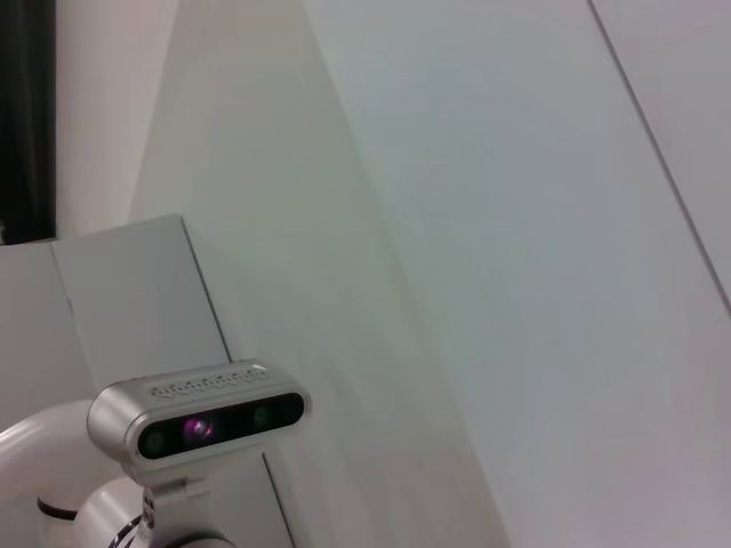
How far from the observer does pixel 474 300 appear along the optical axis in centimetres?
76.3

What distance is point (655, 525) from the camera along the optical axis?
2.004 feet

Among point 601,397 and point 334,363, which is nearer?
point 601,397

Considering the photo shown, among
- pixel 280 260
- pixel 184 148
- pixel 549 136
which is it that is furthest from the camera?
pixel 184 148

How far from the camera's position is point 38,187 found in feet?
13.637

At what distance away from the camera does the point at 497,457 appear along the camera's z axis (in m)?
0.793

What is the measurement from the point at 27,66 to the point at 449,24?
3.187m

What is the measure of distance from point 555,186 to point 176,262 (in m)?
1.416

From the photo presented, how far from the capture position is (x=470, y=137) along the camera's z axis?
0.712 m

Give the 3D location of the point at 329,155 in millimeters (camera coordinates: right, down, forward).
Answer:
(-69, -189, 1086)

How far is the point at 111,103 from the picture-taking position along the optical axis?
2.342 m

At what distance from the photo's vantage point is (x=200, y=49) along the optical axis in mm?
1485

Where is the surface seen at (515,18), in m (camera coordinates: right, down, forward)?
(0.128, -0.233, 0.630)

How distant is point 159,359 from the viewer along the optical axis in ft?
5.850

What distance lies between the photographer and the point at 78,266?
1810mm

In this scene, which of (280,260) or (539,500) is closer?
(539,500)

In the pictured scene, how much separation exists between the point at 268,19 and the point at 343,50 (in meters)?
0.326

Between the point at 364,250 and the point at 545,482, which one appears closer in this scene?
the point at 545,482

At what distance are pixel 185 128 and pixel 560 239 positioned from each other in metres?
1.281

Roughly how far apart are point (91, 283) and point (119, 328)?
139 mm

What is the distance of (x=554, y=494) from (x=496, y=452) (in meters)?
0.090

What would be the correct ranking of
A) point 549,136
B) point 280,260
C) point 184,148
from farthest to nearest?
point 184,148 > point 280,260 > point 549,136

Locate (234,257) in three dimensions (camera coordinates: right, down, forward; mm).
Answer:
(-321, -43, 1600)
